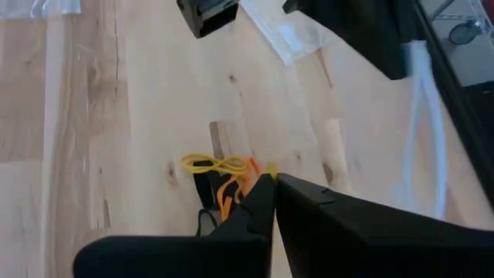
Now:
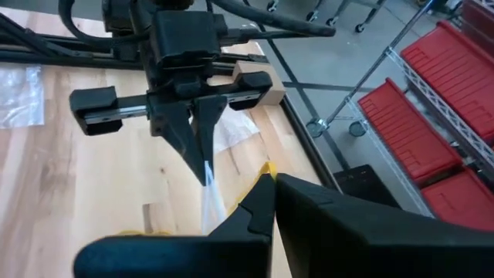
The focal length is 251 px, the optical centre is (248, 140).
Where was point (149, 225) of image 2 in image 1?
[219, 148]
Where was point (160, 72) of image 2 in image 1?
moved
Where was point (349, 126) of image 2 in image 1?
[450, 29]
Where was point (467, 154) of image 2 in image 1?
out of view
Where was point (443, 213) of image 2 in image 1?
out of view
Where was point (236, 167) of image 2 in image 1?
[328, 78]
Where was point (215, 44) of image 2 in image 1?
moved
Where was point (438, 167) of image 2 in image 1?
out of view
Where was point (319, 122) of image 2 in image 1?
hidden
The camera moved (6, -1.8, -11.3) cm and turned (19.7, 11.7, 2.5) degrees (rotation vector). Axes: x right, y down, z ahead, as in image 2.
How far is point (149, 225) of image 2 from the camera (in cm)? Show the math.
Same point in image 1: (219, 148)
Lens distortion: small
With the camera's turn undone = (219, 148) rotated by (-19.7, -11.7, -2.5) degrees = (163, 245)
Parallax in y = 245 - 225 = 20 px
Pixels from centre = 245 - 140 = 105 px
Depth = (focal length × move down - pixels from centre × move ahead) / parallax = (251 × (-1.8) - 105 × (-11.3)) / 20 = (-451.8 - (-1186.5)) / 20 = 734.7 / 20 = 36.7 cm
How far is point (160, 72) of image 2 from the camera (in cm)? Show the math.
Same point in image 1: it moved, so can't triangulate
Depth ≈ 21.8 cm
